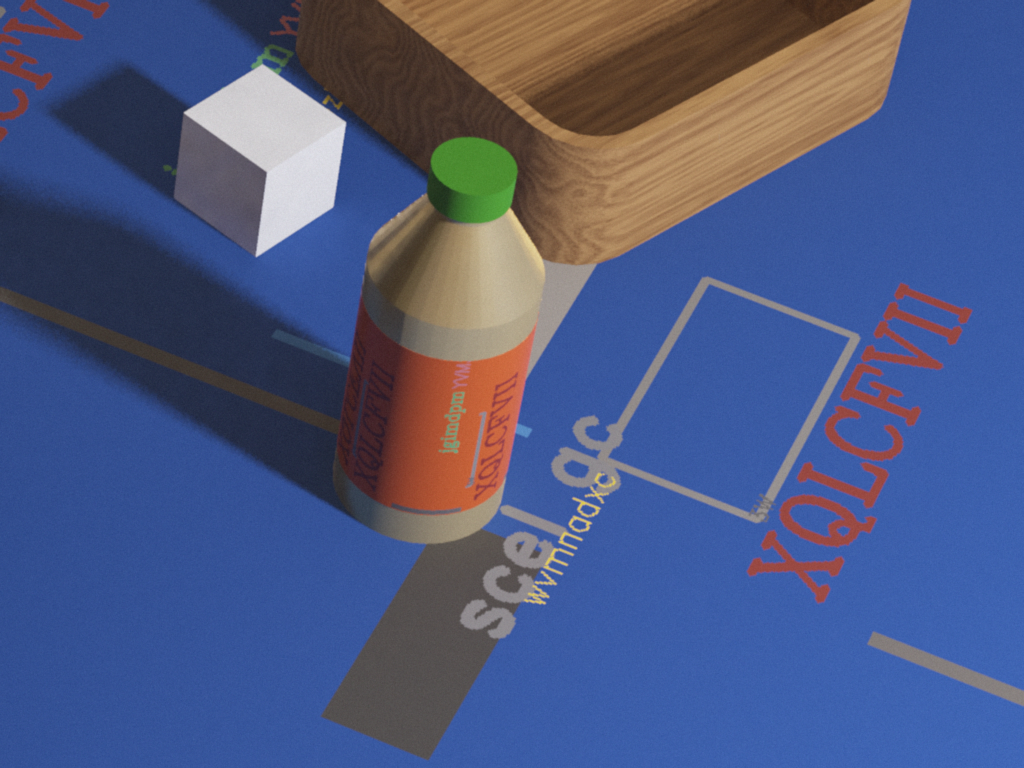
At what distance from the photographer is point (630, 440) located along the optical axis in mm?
1670

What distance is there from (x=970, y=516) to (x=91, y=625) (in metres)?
0.34

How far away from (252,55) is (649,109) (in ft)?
0.53

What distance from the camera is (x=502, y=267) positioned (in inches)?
60.72

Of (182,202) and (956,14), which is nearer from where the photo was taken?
(182,202)

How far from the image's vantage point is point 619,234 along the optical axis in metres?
1.73

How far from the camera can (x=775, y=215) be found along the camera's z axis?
1.77 m

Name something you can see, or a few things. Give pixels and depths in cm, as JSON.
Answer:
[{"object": "cube", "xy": [259, 160], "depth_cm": 168.7}]

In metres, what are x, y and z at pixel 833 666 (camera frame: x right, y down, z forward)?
(0.116, 0.102, 1.602)

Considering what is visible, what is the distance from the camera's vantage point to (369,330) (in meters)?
1.56

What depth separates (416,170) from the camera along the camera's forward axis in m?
1.76

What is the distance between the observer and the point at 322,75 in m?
1.79

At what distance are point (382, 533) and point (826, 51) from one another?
29.2cm

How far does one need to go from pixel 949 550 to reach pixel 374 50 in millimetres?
308

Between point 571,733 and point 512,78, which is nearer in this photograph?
point 571,733

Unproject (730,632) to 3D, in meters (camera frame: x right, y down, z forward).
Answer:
(0.079, 0.090, 1.607)

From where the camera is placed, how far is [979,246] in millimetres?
1777

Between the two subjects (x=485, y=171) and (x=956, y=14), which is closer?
(x=485, y=171)
